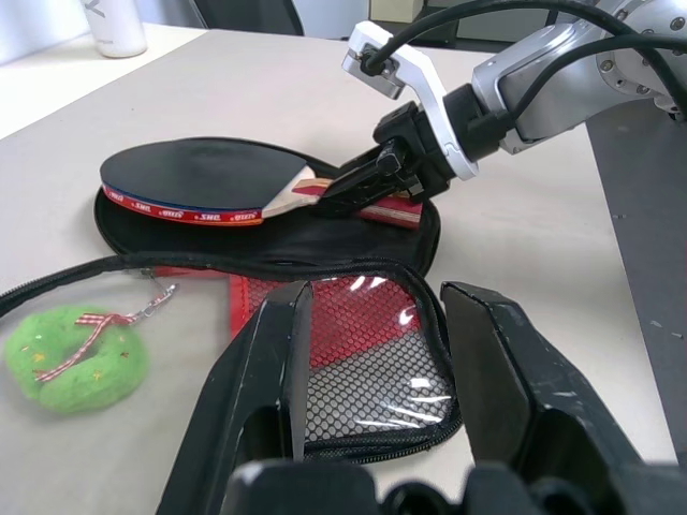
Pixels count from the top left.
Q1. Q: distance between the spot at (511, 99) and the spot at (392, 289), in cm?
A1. 13.1 cm

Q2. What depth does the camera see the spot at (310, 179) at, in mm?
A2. 329 mm

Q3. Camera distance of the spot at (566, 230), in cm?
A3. 32.4 cm

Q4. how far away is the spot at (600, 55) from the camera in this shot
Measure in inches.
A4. 8.5 in

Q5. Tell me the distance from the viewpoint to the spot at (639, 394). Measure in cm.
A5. 22.3 cm

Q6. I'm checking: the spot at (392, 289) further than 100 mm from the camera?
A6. yes

